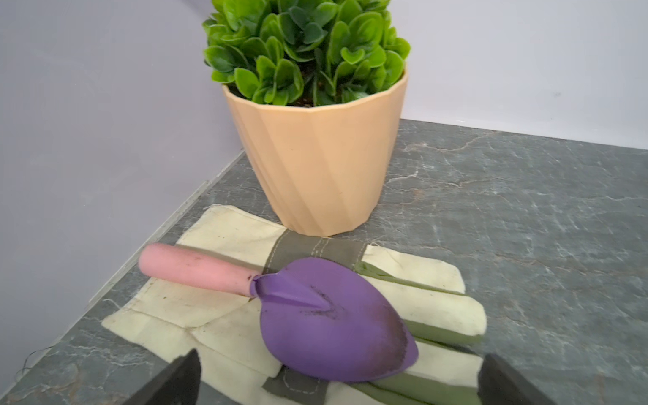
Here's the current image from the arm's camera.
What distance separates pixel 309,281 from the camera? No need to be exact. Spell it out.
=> nineteen centimetres
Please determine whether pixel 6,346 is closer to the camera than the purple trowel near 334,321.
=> no
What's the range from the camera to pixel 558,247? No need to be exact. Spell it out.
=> twenty-four centimetres
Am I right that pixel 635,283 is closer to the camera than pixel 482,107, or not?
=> yes
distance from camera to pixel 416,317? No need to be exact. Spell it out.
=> nineteen centimetres
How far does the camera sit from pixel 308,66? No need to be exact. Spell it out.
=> nineteen centimetres
